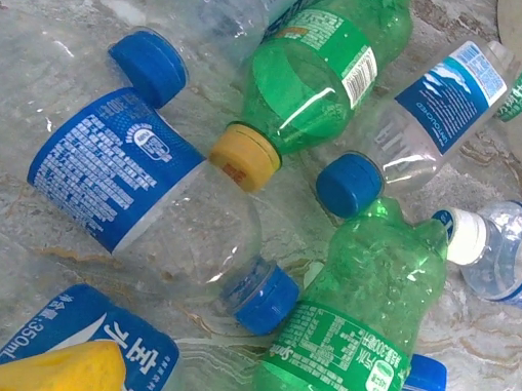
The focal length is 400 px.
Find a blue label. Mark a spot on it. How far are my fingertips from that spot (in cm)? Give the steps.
Where the fingertips would meet: at (322, 362), depth ≈ 9.3 cm
Blue label: at (114, 158), depth ≈ 14.3 cm
Ahead = object depth - fingertip depth = 14.3 - 9.3 = 5.0 cm
Right of the fingertips ≈ -7.4 cm
Down from the fingertips ≈ -5.4 cm
Straight-line distance = √(ahead² + right² + down²) = √(5.0² + (-7.4)² + (-5.4)²) = 10.4 cm
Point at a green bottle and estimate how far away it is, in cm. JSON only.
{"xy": [330, 375], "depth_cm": 15.6}
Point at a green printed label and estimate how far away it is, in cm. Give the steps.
Location: (328, 349)
Edges: (327, 390), (365, 325)
Span in pixels = √((365 - 327)² + (390 - 325)²) = 75 px
True span ≈ 2.9 cm
Distance = focal length · true span / span in pixels = 400 · 2.9 / 75 = 15.5 cm
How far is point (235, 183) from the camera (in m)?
0.171
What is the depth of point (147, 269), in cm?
15.1
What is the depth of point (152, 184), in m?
0.147
